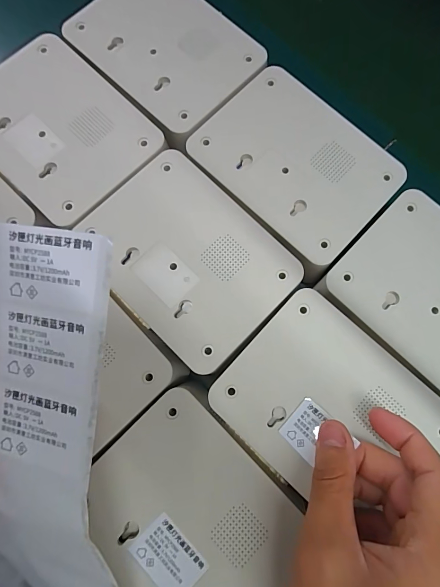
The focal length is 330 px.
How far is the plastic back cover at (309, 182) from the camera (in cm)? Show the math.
Edges: (231, 98), (366, 224)
True span ≈ 13.5 cm
Span in the image = √((366 - 231)² + (224 - 98)²) = 185 px
Distance = focal length × true span / span in the image = 330 × 13.5 / 185 = 24.1 cm
